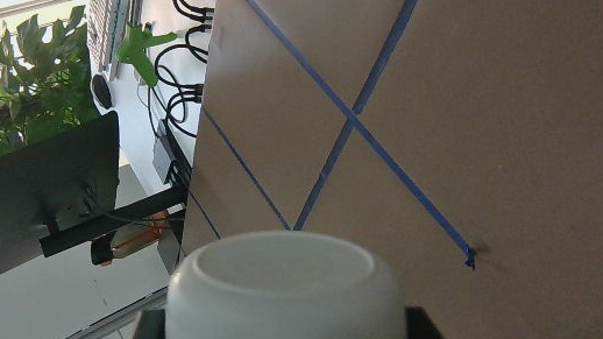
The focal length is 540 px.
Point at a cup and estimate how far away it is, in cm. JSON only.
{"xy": [285, 322], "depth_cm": 10.9}
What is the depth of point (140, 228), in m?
1.353
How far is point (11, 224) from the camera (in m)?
1.051
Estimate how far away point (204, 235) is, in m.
1.004
